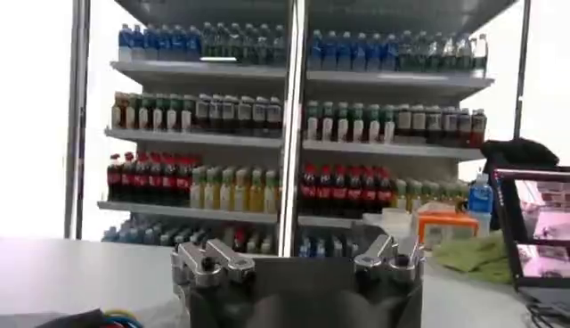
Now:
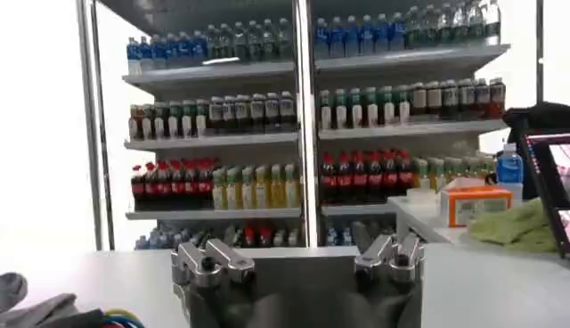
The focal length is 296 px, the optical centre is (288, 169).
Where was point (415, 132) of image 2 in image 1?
[396, 152]
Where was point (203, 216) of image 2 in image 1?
[178, 213]
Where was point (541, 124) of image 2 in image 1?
[515, 158]
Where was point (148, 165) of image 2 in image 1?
[127, 155]
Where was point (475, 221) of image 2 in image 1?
[440, 246]
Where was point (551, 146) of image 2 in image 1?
[516, 181]
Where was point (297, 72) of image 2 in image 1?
[288, 80]
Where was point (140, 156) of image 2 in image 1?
[120, 145]
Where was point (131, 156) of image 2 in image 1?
[111, 144]
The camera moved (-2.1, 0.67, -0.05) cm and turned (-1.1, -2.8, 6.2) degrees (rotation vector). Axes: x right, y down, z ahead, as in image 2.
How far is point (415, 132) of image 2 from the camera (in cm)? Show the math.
Same point in image 1: (396, 152)
Lens distortion: small
With the camera's turn undone = (396, 152) rotated by (1.1, 2.8, -6.2) degrees = (410, 133)
Disparity in x = 410 - 415 = -5 px, too small to triangulate
Depth by eye ≈ 136.1 cm
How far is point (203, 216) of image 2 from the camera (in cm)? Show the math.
Same point in image 1: (178, 213)
Lens distortion: small
With the camera's turn undone = (178, 213) rotated by (1.1, 2.8, -6.2) degrees = (199, 217)
Disparity in x = 199 - 203 = -4 px, too small to triangulate
Depth by eye ≈ 144.8 cm
